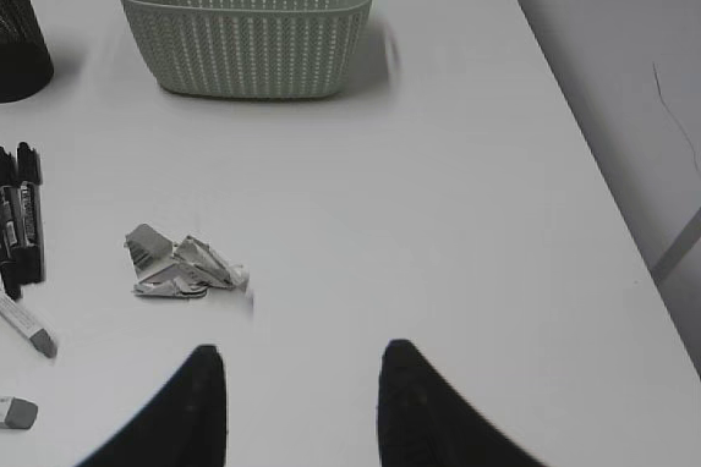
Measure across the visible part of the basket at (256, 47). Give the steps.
True size ≈ 17.3 cm
Edges: (138, 47), (355, 47)
Apparent size = 355 - 138 = 217 px
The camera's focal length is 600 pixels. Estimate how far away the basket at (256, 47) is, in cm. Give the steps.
Distance from the camera = focal length · true size / apparent size = 600 · 17.3 / 217 = 47.8 cm
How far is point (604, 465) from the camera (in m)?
0.340
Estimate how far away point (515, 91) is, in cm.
53.4
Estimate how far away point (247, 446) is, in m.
0.339
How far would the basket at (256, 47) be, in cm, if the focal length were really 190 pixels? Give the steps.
Distance from the camera = focal length · true size / apparent size = 190 · 17.3 / 217 = 15.1 cm
